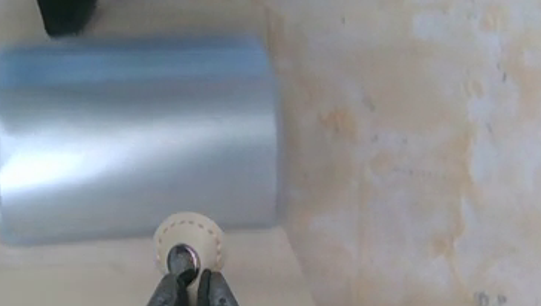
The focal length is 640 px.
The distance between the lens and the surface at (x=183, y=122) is 18.0 cm.
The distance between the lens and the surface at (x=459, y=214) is 25.2 cm.
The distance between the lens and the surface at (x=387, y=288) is 24.0 cm.
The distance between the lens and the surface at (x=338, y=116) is 24.9 cm.
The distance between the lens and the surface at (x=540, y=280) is 25.3 cm.
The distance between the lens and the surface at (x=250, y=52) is 19.1 cm.
